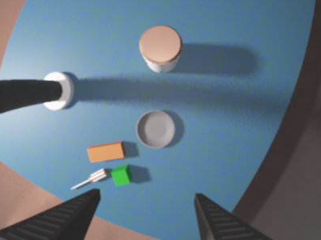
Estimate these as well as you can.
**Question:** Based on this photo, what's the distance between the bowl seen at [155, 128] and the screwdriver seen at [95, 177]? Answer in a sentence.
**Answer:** Measured point to point, the bowl seen at [155, 128] and the screwdriver seen at [95, 177] are 18.7 cm apart.

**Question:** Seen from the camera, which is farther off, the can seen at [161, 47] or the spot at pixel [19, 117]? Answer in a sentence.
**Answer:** Out of the can seen at [161, 47] and the spot at pixel [19, 117], the one further from the camera is the spot at pixel [19, 117].

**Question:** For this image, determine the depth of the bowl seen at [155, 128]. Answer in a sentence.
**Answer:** The distance between the lens and the bowl seen at [155, 128] is 39.9 cm.

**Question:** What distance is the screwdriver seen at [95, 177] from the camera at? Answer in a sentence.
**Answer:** Seen from the camera, the screwdriver seen at [95, 177] lies at a depth of 40.4 cm.

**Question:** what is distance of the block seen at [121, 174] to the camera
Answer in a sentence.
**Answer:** The block seen at [121, 174] appears at a camera distance of 38.4 cm.

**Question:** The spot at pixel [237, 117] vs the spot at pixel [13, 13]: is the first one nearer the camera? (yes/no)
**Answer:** Yes.

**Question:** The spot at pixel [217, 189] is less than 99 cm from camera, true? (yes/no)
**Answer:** Yes.

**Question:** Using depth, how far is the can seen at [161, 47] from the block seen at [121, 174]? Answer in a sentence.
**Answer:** Taking depth into account, the can seen at [161, 47] and the block seen at [121, 174] are 27.5 cm apart.

